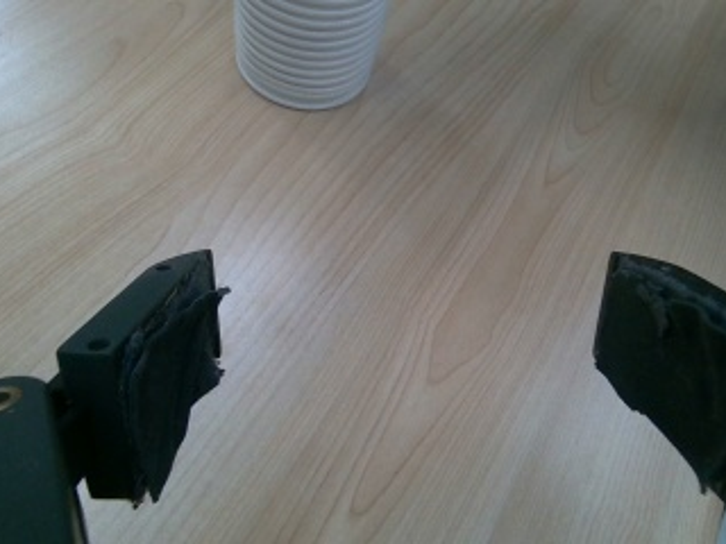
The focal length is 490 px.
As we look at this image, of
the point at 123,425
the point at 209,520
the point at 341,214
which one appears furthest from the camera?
the point at 341,214

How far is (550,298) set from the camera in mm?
226

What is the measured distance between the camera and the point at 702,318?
2.64 inches

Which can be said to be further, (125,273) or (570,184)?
(570,184)

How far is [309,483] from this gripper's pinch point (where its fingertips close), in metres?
0.097

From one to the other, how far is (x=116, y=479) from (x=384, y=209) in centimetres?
17.8

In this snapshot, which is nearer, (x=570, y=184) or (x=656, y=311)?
(x=656, y=311)

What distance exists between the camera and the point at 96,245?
0.200 metres

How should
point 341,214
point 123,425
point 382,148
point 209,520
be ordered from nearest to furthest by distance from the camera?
point 123,425
point 209,520
point 341,214
point 382,148

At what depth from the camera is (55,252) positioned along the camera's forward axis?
196 millimetres

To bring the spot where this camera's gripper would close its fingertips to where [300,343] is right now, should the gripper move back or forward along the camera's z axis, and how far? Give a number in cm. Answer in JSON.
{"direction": "forward", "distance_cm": 8.4}

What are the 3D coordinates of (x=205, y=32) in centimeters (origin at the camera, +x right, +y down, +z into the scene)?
(-8.5, -12.9, 26.2)

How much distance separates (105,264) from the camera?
0.647 feet

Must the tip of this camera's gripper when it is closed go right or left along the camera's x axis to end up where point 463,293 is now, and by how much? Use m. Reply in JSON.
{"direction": "right", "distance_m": 0.036}

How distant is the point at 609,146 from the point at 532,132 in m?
0.046

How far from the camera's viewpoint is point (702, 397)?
0.067 meters

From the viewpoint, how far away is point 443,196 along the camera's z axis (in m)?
0.241

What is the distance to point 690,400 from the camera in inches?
2.72

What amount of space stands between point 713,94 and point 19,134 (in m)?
0.395

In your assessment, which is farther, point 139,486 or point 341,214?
point 341,214

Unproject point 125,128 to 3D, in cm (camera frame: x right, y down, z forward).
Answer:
(-11.1, -6.8, 22.7)

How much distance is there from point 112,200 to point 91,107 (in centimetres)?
5.5

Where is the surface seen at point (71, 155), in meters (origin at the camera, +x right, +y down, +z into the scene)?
(-0.130, -0.052, 0.216)

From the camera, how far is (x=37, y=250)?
7.66 inches

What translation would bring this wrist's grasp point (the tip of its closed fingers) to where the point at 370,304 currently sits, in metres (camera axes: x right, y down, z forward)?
(-0.006, 0.008, 0.097)

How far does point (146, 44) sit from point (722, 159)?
329 millimetres

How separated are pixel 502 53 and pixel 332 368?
0.724 ft
